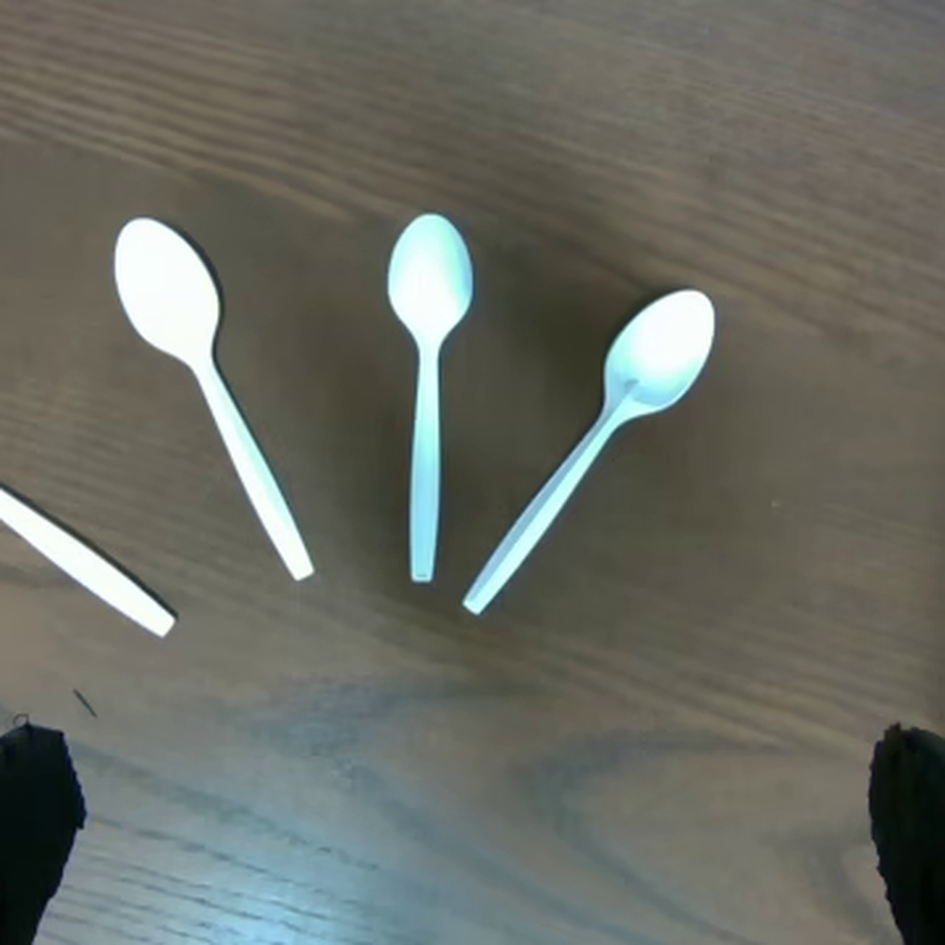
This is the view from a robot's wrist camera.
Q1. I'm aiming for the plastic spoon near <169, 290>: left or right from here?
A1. left

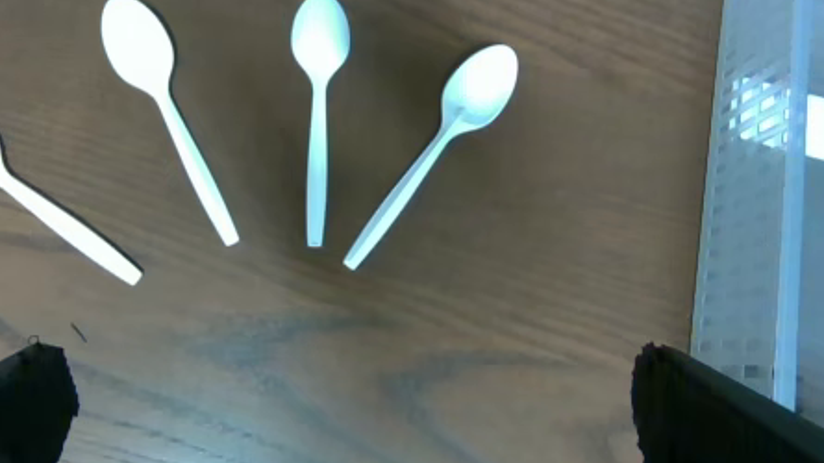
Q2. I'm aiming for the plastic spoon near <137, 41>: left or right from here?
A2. left

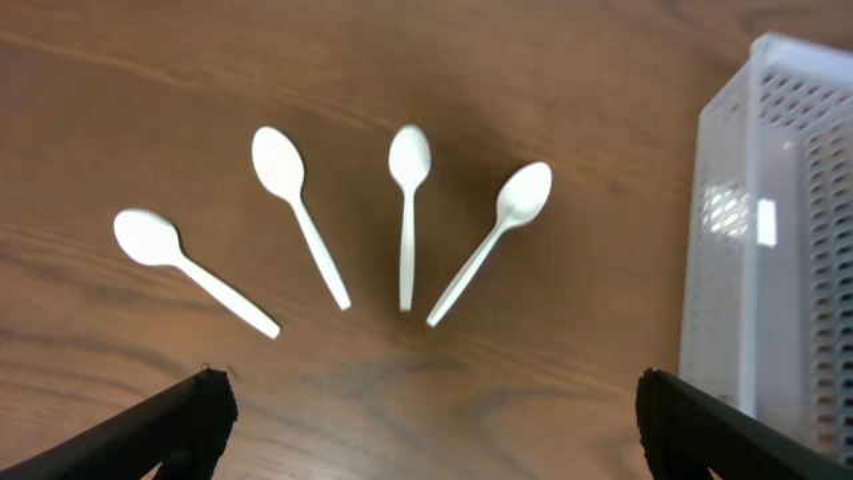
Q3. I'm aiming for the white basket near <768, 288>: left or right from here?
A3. right

